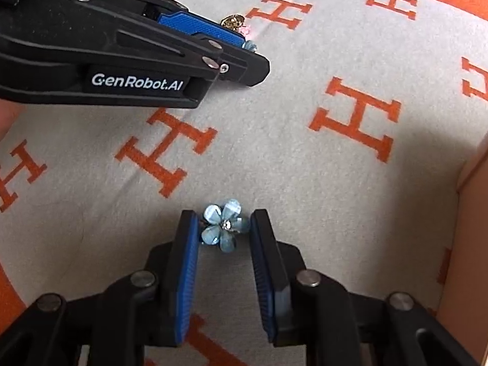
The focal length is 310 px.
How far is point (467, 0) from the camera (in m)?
0.220
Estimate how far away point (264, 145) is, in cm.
15.6
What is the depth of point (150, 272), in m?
0.081
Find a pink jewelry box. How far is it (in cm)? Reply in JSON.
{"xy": [474, 272], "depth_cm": 7.4}
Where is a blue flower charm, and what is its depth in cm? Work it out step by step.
Location: (226, 220)
Opposite edges: (215, 244), (235, 199)
Size in pixels = sqrt((235 - 215)^2 + (244 - 199)^2) = 49 px
True size: about 2.1 cm
Depth = focal length * true size / size in pixels = 310 * 2.1 / 49 = 13.3 cm
